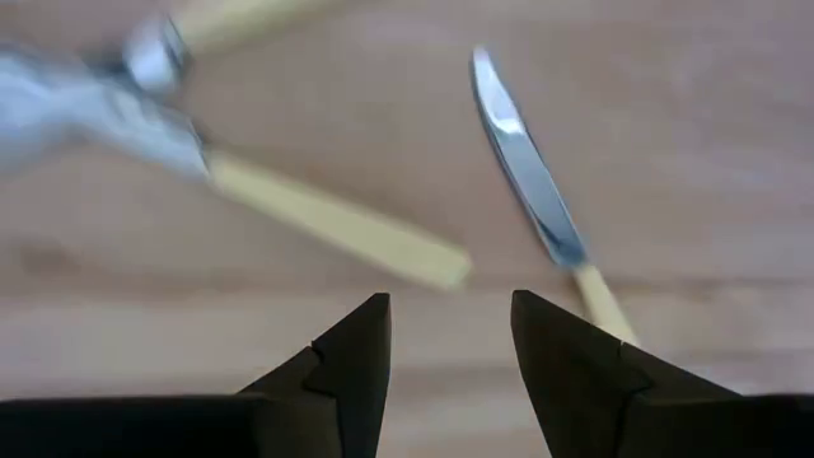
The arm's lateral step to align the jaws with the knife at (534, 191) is 4.3cm right.
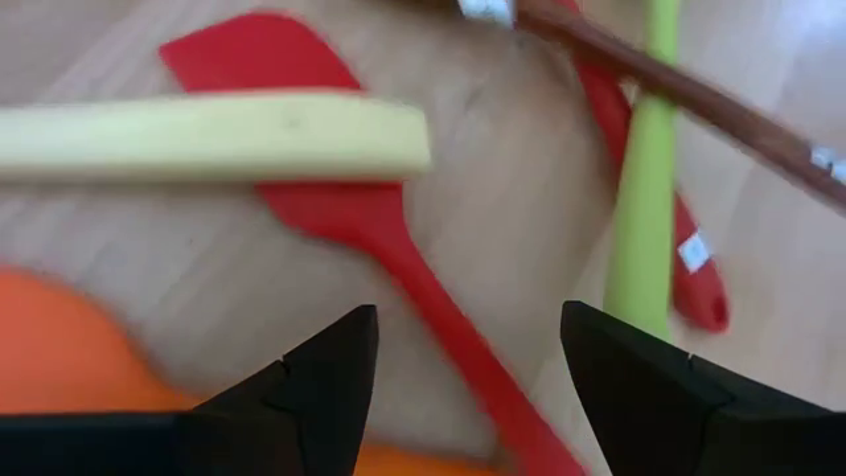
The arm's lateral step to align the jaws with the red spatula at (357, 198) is 2.8cm left.
